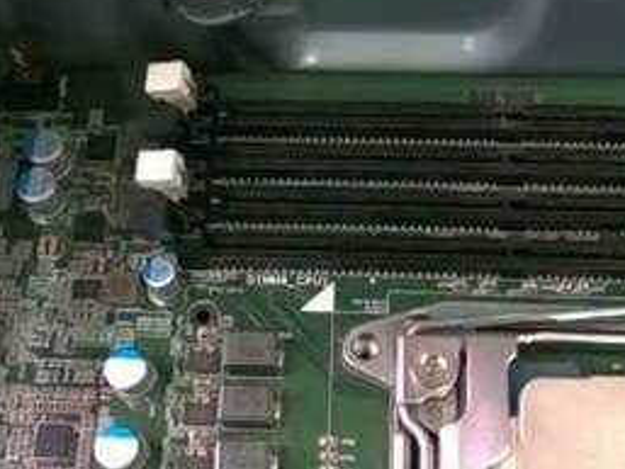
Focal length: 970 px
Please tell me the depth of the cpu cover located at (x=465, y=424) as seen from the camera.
173 mm.
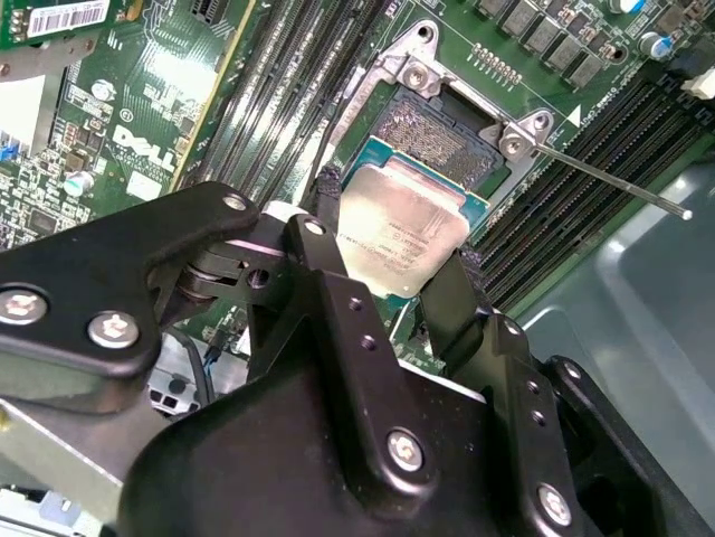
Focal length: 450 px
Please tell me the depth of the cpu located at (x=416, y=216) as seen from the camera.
141 mm.
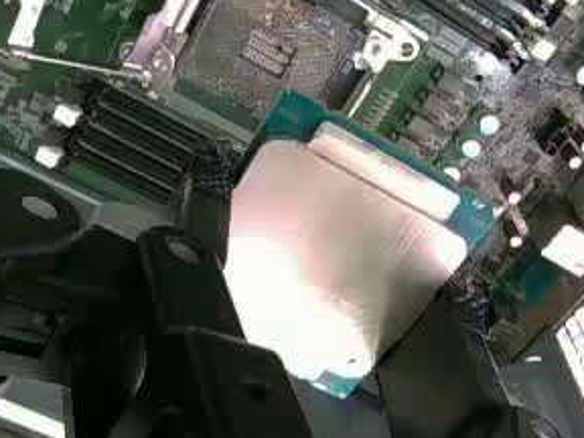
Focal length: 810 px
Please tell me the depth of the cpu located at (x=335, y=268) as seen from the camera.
147 mm.
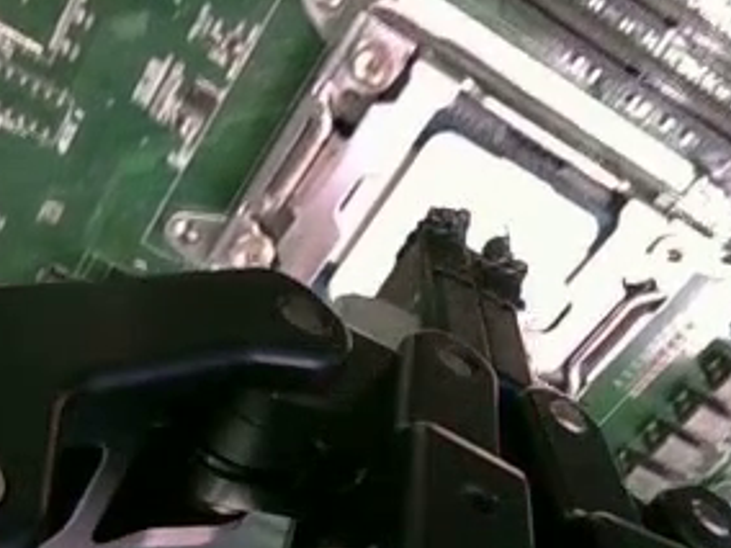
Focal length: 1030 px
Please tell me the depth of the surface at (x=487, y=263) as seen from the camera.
157 mm.
